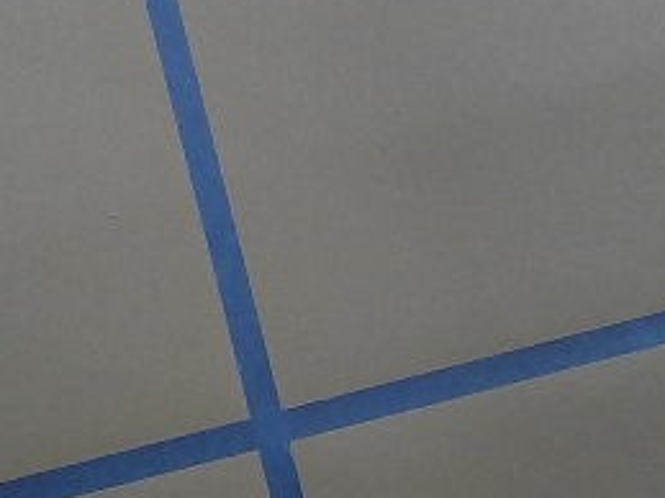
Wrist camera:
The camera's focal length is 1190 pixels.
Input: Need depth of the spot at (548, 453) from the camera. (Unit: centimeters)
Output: Roughly 35.6 centimeters.
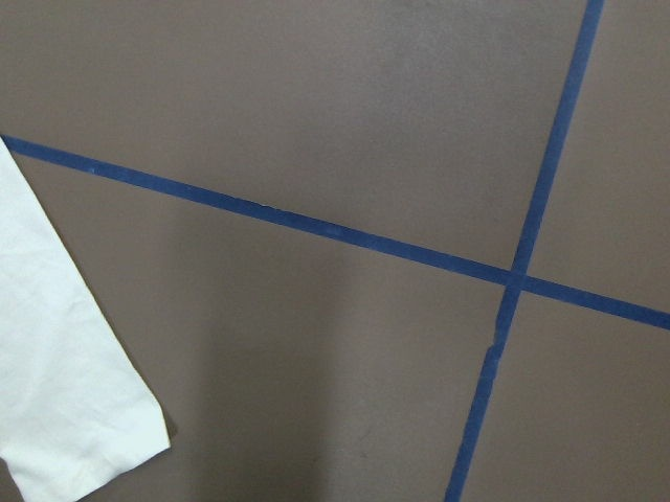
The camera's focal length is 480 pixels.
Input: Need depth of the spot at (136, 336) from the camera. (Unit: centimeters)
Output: Roughly 32.7 centimeters.
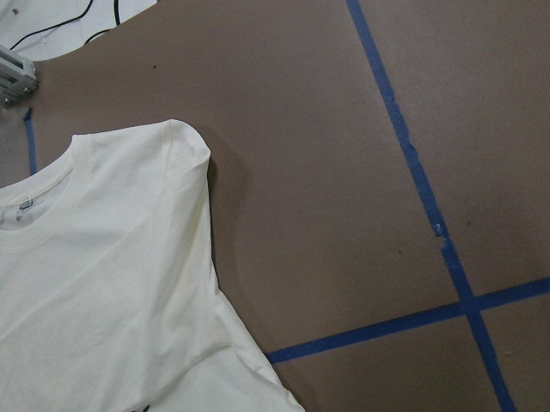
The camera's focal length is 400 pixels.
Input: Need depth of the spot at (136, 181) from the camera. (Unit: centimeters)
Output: Roughly 41.6 centimeters.
